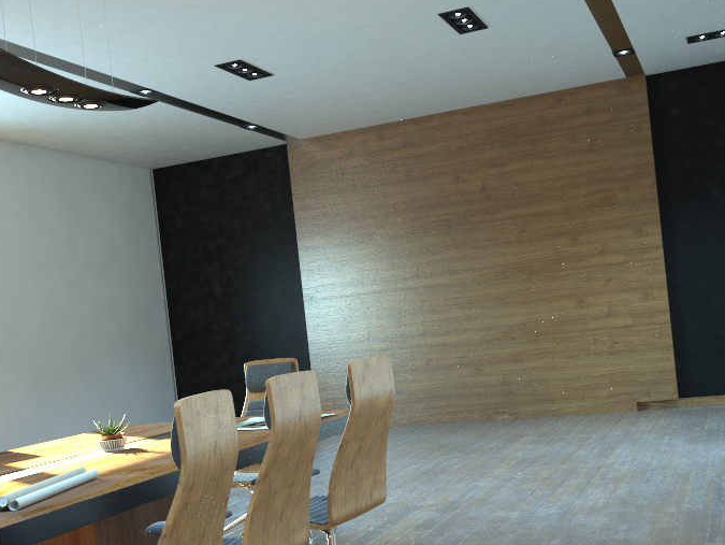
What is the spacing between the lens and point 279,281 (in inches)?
488

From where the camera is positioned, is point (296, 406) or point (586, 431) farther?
point (586, 431)

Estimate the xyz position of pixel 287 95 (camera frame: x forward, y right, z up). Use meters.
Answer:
(9.92, -0.77, 1.81)

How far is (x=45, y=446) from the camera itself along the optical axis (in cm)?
524

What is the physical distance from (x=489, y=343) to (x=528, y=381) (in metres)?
0.64

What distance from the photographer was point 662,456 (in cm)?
742

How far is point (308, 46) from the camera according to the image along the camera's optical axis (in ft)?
27.4

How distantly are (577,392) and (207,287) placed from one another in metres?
5.08

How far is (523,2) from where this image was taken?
25.5 ft

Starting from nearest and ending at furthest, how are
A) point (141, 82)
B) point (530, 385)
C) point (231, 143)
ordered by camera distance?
point (141, 82) < point (530, 385) < point (231, 143)

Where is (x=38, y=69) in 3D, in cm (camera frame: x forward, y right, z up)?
(432, -144, 90)

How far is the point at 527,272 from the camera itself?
11.1m

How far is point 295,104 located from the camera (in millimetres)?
10362

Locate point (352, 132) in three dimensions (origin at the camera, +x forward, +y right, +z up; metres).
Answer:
(11.94, -0.12, 1.72)

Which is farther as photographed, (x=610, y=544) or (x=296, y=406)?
(x=610, y=544)

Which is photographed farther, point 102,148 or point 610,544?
point 102,148

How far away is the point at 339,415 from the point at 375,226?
6.74 meters

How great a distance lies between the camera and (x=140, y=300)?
1251 cm

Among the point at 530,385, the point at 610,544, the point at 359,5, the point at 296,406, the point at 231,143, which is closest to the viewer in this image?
the point at 296,406

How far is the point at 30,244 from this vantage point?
35.2ft

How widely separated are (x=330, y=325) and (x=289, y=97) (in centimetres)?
320

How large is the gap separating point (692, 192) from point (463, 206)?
8.46 ft

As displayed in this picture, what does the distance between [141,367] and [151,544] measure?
8.07m
